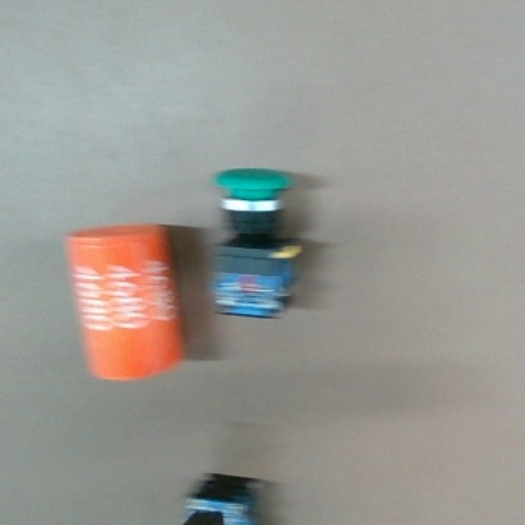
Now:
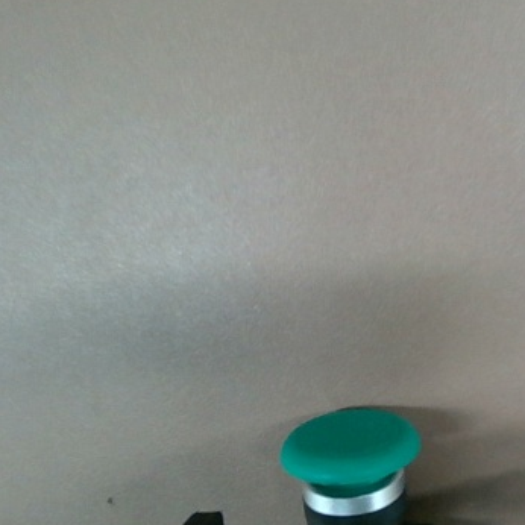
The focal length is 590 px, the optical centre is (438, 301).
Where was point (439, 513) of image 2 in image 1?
[303, 233]
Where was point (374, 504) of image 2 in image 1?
[260, 207]
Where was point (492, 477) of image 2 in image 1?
[333, 214]
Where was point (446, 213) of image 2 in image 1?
[318, 59]
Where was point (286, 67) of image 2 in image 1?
out of view
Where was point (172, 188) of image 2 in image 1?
[166, 25]
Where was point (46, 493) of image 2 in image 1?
[81, 201]
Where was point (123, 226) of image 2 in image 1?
[136, 45]
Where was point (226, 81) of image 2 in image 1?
out of view
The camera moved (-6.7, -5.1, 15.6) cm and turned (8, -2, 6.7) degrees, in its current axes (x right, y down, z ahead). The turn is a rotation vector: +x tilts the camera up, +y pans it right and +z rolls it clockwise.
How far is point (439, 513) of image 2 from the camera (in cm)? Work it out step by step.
Same point in image 1: (303, 233)
Lens distortion: small
With the camera's turn undone = (303, 233) rotated by (-8, 2, -6.7) degrees = (323, 331)
Parallax in y = 331 - 513 = -182 px
Pixels from centre = 331 - 301 = 30 px
Depth = (focal length · move down - pixels from centre · move ahead) / parallax = (590 · (-5.1) - 30 · 15.6) / (-182) = (-3009 - 468) / (-182) = -3477 / (-182) = 19.1 cm
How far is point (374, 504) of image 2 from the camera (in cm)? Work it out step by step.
Same point in image 1: (260, 207)
Lens distortion: small
With the camera's turn undone = (260, 207) rotated by (-8, 2, -6.7) degrees = (279, 310)
Parallax in y = 310 - 504 = -194 px
Pixels from centre = 310 - 301 = 9 px
Depth = (focal length · move down - pixels from centre · move ahead) / parallax = (590 · (-5.1) - 9 · 15.6) / (-194) = (-3009 - 140.4) / (-194) = -3149.4 / (-194) = 16.2 cm
